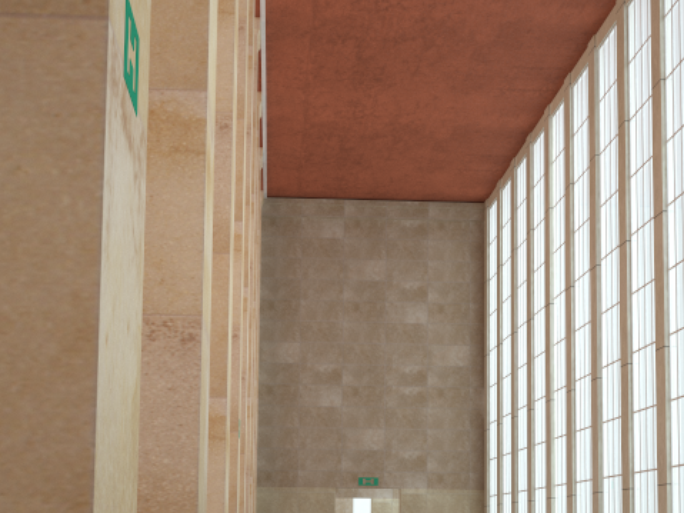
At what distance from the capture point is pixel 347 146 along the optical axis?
52.5 m

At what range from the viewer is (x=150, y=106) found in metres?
11.7

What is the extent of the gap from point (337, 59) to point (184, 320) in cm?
3275

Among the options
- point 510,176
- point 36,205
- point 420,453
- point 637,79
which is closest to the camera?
point 36,205

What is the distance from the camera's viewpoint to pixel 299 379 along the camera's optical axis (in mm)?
58656

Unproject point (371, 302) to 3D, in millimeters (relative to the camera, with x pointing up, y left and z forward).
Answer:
(-2176, -1412, 59632)

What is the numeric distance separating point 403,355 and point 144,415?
4847 centimetres

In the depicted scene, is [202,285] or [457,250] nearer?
[202,285]

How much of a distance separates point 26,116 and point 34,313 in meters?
0.73

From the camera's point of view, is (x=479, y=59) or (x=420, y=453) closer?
(x=479, y=59)

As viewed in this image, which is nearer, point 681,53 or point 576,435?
point 681,53

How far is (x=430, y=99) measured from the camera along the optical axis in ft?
154

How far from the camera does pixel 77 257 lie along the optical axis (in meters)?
4.63

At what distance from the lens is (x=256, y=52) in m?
39.7

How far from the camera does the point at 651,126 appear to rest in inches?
1366

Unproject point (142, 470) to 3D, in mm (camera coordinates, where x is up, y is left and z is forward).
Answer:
(-1873, 1753, 10937)

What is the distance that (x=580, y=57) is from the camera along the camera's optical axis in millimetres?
42830

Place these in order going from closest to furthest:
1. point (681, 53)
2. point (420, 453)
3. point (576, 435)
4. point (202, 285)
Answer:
point (202, 285) < point (681, 53) < point (576, 435) < point (420, 453)

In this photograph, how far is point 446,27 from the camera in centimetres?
4051

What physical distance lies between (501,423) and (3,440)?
5119 cm

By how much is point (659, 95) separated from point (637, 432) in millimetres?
9044

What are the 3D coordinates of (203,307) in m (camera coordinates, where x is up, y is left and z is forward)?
(-0.47, 1.25, 11.41)

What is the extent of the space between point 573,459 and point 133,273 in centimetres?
3719
